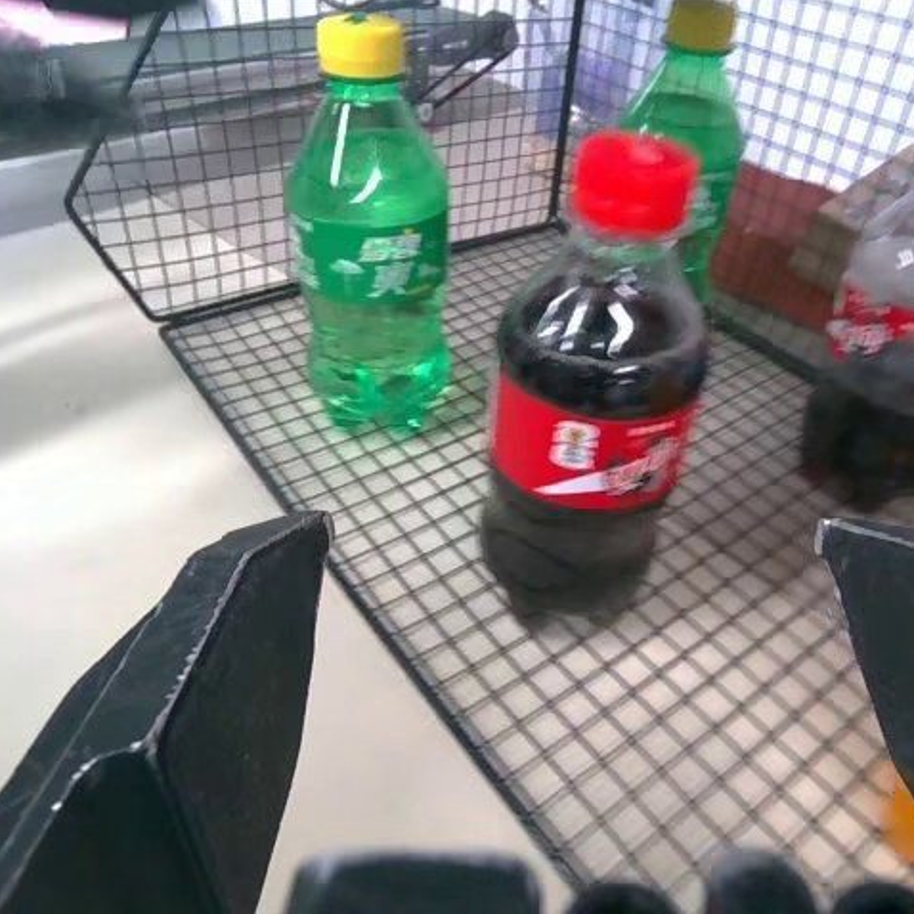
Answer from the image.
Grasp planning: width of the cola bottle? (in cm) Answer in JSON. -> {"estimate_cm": 5.8}
